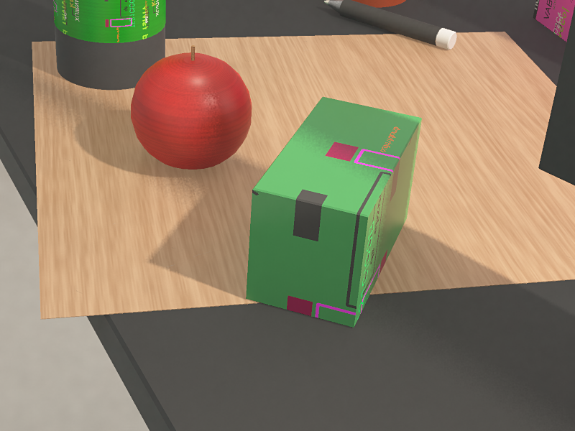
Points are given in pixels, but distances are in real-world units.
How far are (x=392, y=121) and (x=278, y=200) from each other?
11.8 cm

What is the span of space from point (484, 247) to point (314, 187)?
6.07 inches

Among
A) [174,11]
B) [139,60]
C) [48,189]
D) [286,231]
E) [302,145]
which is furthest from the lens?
[174,11]

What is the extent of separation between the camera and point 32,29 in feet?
3.06

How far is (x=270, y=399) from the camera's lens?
557 mm

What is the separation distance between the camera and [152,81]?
0.71 meters

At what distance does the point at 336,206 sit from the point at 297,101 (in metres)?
0.29

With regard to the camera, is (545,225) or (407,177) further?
(545,225)

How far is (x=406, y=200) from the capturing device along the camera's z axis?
0.69 metres

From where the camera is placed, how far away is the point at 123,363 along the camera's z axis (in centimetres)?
59.0

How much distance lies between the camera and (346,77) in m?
0.89

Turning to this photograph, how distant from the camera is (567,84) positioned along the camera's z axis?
58.8 centimetres

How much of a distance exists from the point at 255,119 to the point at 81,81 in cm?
14.4

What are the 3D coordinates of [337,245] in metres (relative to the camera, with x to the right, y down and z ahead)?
(0.027, 0.016, 0.585)

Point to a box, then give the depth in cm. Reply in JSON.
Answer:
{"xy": [331, 210], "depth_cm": 57.5}

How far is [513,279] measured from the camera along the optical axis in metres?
0.66

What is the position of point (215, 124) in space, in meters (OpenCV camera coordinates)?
(-0.047, -0.060, 0.705)

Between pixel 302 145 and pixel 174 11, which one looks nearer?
pixel 302 145
